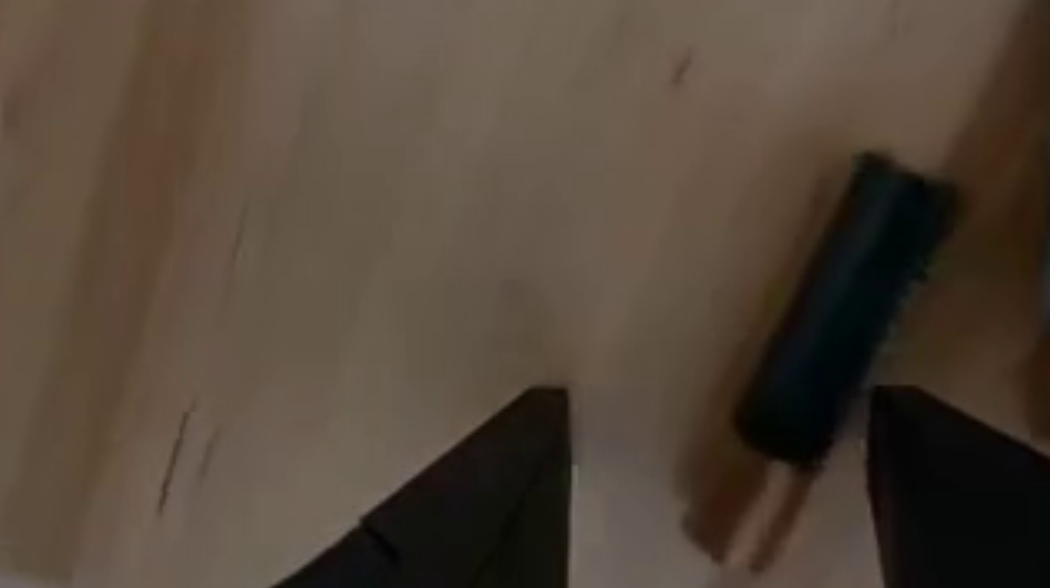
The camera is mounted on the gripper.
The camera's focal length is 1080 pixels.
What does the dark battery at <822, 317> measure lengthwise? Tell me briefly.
Estimated 3.1cm.
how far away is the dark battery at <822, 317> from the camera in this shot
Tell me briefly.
About 10.2cm.
